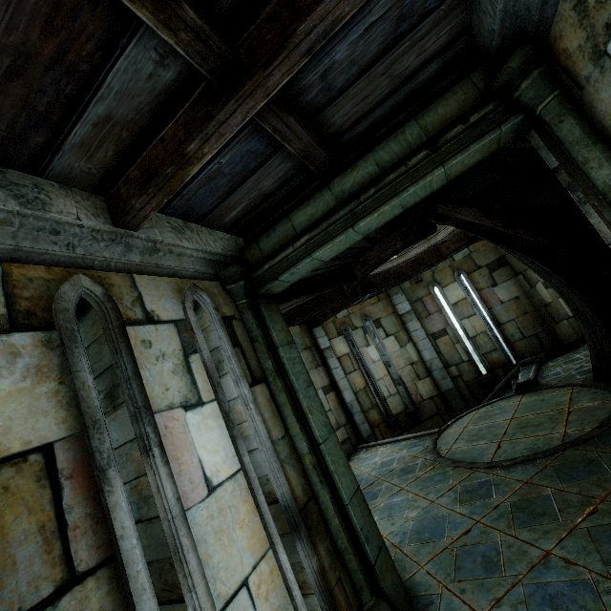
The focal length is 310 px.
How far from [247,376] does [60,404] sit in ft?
5.00

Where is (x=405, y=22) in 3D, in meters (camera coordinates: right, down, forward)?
(0.69, -1.97, 2.12)

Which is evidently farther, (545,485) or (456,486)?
(456,486)

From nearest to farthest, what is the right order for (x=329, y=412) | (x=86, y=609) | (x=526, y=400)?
(x=86, y=609) → (x=526, y=400) → (x=329, y=412)

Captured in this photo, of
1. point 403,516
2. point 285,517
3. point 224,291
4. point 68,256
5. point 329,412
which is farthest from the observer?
point 329,412

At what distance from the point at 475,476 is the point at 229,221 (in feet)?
17.4

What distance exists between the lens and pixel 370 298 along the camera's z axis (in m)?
11.3

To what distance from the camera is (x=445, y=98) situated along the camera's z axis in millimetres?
2562

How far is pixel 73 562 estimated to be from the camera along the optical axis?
1.42 meters

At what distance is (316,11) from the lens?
5.03ft

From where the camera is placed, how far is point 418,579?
3410mm

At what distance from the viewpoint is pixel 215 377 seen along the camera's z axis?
2578 mm

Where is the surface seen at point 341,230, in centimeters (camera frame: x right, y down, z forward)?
(36, -75, 306)

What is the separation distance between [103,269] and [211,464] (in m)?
1.64

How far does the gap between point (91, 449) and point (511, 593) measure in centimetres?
371

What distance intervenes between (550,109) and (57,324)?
3607 mm

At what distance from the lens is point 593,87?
189 centimetres

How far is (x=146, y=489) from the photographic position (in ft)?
6.07

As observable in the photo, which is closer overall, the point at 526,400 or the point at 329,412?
the point at 526,400

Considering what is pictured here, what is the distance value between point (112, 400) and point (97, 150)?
1.65 meters

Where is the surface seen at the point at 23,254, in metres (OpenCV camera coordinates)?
(-1.73, -0.31, 1.87)

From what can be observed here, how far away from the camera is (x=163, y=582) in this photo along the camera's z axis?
1.78 metres

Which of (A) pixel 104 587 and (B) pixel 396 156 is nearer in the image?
(A) pixel 104 587
